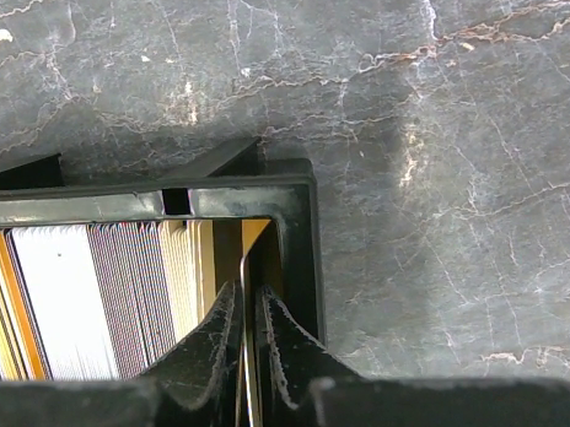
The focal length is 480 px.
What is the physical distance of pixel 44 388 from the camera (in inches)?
1.28

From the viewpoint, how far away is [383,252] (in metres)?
0.199

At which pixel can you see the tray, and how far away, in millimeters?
(171, 201), 127 millimeters

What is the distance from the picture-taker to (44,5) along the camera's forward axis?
191 millimetres

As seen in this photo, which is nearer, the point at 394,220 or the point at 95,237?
the point at 95,237

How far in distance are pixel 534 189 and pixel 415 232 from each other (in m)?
0.045

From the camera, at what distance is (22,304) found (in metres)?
0.163

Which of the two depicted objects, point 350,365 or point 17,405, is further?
point 350,365

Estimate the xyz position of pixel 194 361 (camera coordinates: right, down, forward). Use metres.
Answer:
(-0.016, 0.027, 0.084)

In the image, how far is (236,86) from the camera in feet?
0.620

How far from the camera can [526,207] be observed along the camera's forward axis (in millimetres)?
186

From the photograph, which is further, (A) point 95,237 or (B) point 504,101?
(B) point 504,101

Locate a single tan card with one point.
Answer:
(257, 233)

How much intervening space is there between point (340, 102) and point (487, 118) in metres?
0.052

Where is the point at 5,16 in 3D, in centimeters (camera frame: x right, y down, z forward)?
(-11.6, -8.2, 19.5)

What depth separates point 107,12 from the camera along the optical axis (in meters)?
0.188

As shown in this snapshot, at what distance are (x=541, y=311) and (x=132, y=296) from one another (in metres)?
0.159

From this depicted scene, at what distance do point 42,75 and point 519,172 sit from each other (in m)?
0.195

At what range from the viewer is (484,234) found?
191 millimetres
